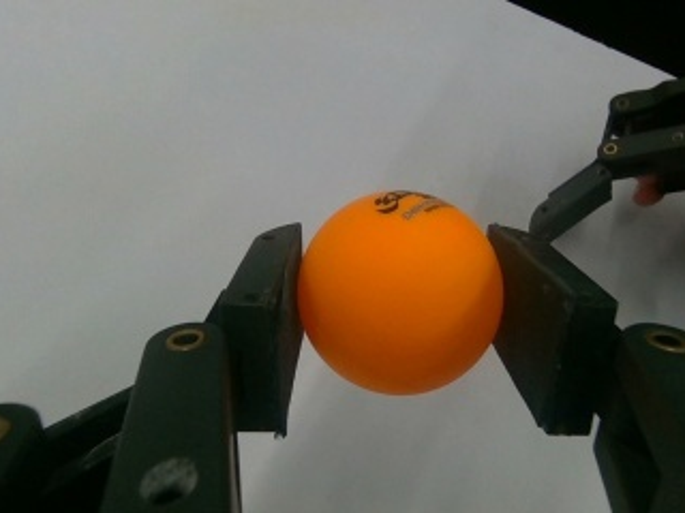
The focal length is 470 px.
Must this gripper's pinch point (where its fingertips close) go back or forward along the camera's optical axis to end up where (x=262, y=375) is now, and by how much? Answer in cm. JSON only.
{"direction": "back", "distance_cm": 3.4}

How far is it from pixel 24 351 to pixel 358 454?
0.120m

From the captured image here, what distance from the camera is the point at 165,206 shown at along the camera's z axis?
19.8 centimetres

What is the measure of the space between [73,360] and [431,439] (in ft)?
0.426

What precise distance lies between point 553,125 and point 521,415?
0.180m

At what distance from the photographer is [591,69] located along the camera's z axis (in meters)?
0.314

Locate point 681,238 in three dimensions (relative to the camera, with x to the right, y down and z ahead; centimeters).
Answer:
(18.5, -1.0, 24.9)

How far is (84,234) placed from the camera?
0.606 ft

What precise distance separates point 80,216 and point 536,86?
26.8 centimetres

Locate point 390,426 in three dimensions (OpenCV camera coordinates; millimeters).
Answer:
(18, 62, 170)

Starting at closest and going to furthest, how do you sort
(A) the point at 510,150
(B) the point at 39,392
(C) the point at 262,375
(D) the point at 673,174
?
1. (C) the point at 262,375
2. (B) the point at 39,392
3. (D) the point at 673,174
4. (A) the point at 510,150

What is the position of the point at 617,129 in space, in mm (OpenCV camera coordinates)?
(121, -56, 202)

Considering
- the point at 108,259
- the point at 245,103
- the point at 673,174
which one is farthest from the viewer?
the point at 245,103

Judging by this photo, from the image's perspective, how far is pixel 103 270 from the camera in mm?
178

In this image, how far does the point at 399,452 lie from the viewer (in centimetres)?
16.6

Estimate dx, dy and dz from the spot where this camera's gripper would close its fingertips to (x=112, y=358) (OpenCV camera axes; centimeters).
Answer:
(-9.2, 3.4, 5.2)

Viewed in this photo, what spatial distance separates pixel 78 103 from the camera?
21.6cm

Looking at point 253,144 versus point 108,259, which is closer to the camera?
point 108,259

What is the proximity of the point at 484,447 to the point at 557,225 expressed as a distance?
9.9 cm

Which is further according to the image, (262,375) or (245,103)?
(245,103)

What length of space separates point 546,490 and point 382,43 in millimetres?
250

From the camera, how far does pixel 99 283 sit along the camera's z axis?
6.92 inches

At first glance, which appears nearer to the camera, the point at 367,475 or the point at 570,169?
the point at 367,475

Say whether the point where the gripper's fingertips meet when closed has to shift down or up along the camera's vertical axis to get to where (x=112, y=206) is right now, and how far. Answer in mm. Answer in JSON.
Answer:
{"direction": "up", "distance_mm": 23}

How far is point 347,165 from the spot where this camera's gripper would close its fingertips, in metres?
0.127

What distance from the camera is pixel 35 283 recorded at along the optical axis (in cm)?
17.1

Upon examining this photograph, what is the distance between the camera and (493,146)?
0.844ft
